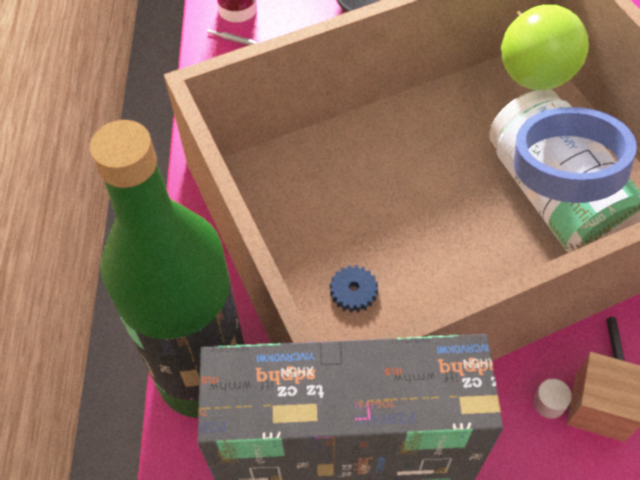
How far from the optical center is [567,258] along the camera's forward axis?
57.3 centimetres

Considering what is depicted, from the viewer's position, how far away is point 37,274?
1.372m

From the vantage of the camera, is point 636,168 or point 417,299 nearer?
point 417,299

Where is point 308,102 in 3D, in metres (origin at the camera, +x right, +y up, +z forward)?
(-0.011, 0.130, 0.760)

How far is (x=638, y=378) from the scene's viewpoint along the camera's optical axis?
0.605 m

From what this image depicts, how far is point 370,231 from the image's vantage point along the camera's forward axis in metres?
0.725

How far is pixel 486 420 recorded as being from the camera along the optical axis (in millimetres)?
435

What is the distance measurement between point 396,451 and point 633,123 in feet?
1.455

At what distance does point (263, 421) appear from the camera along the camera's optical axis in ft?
1.430

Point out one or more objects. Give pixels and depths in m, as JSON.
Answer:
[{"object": "cap", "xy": [552, 398], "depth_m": 0.623}, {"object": "bottle", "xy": [162, 268], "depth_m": 0.463}]

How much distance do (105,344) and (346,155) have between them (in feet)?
3.433

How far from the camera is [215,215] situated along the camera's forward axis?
70.5 cm

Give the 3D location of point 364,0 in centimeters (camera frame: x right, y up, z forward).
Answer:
(4.8, 26.1, 87.7)

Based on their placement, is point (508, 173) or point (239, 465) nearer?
point (239, 465)

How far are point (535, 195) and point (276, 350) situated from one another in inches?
13.04

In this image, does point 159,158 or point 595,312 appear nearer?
point 595,312

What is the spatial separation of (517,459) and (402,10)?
1.285 feet

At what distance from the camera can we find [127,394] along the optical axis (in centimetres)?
160.2
